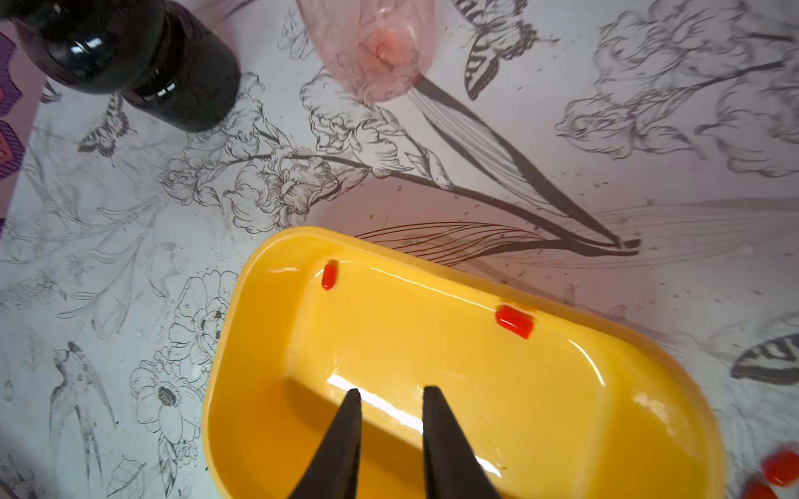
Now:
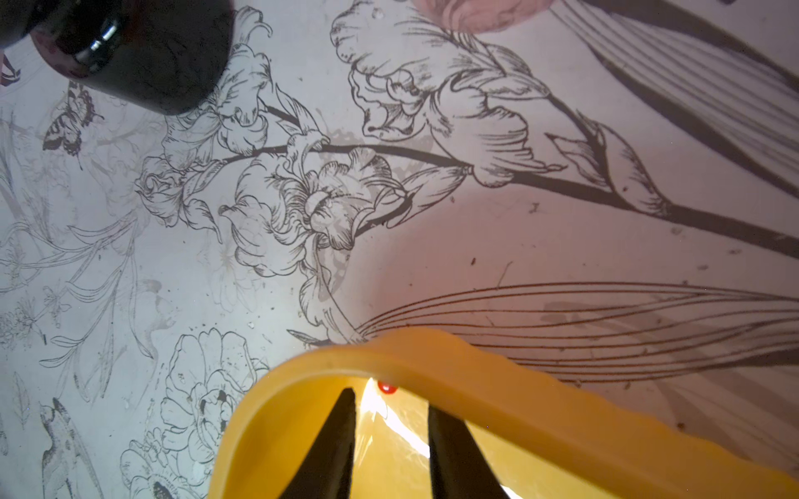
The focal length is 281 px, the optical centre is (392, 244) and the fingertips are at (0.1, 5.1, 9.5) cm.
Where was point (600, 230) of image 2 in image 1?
[427, 198]
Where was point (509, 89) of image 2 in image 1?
[389, 130]
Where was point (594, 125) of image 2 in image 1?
[425, 149]
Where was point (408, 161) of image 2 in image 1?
[340, 165]
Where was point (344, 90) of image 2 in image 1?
[306, 125]
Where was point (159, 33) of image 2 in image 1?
[190, 82]
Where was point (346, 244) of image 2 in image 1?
[304, 210]
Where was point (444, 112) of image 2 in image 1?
[358, 140]
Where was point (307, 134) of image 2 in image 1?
[283, 148]
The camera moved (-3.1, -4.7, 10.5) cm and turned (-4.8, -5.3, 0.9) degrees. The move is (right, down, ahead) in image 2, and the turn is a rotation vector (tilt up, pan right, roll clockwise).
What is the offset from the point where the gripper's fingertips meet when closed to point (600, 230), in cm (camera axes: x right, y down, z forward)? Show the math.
Same point in image 1: (427, 198)
Lens distortion: small
Corrected for the turn = (427, 198) rotated by (4.8, 5.3, -0.9) degrees = (454, 172)
Shift in x = 454 - 600 = -146 px
Pixels from centre = 454 - 392 = 62 px
Depth = (focal length * move right - pixels from centre * move ahead) / shift = (281 * (-3.1) - 62 * 10.5) / (-146) = (-871.1 - 651) / (-146) = -1522.1 / (-146) = 10.4 cm
Right of the camera = (x - centre x) * depth / focal length = (600 - 392) * 10.4 / 281 = 7.7 cm
Down from the camera = (y - centre y) * depth / focal length = (230 - 244) * 10.4 / 281 = -0.5 cm
Offset = (right, down, depth) - fingertips = (7.7, -0.5, 10.4) - (0.1, 5.1, 9.5) = (7.6, -5.6, 0.9) cm
Is that point where the fingertips would close? no
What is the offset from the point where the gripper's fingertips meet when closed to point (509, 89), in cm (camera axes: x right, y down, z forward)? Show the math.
Same point in image 1: (389, 130)
Lens distortion: small
Corrected for the turn = (389, 130) rotated by (4.8, 5.3, -0.9) degrees = (413, 101)
Shift in x = 413 - 509 = -96 px
Pixels from centre = 413 - 392 = 21 px
Depth = (focal length * move right - pixels from centre * move ahead) / shift = (281 * (-3.1) - 21 * 10.5) / (-96) = (-871.1 - 220.5) / (-96) = -1091.6 / (-96) = 11.4 cm
Right of the camera: about 4.8 cm
Down from the camera: about -5.9 cm
Offset = (right, down, depth) - fingertips = (4.8, -5.9, 11.4) - (0.1, 5.1, 9.5) = (4.7, -11.0, 1.9) cm
Is that point where the fingertips would close? no
